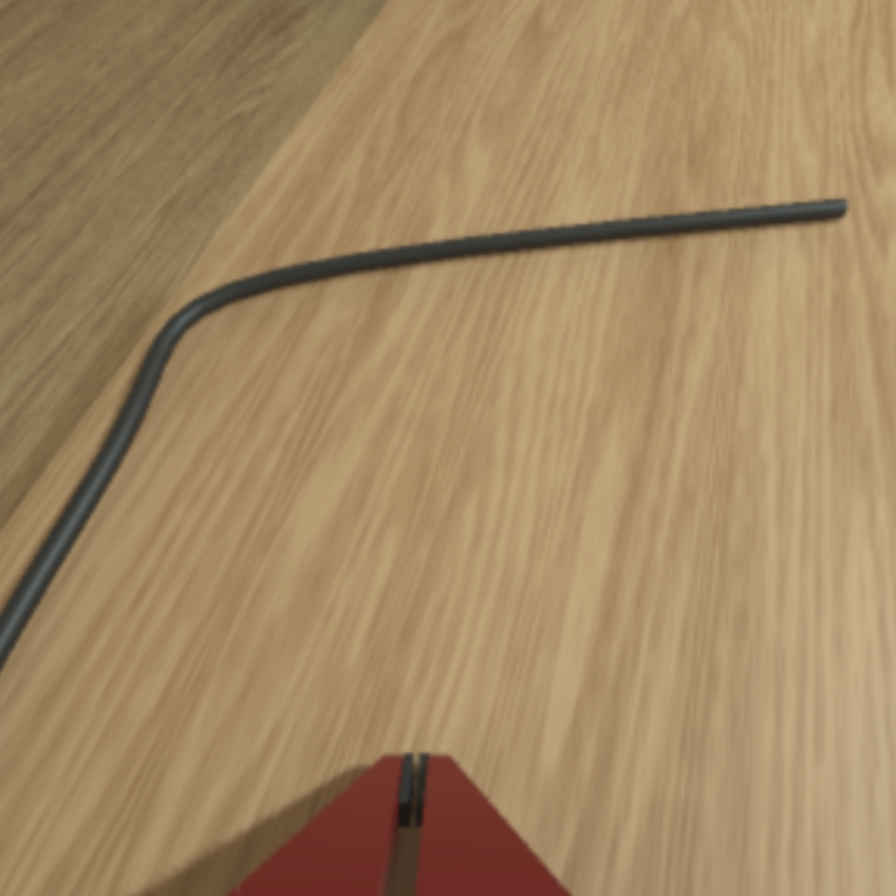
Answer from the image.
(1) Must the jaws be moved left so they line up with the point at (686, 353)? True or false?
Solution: False.
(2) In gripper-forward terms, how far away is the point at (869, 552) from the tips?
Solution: 3.2 cm.
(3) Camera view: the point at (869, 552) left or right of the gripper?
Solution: Right.
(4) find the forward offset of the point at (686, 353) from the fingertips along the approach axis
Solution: 8.1 cm.
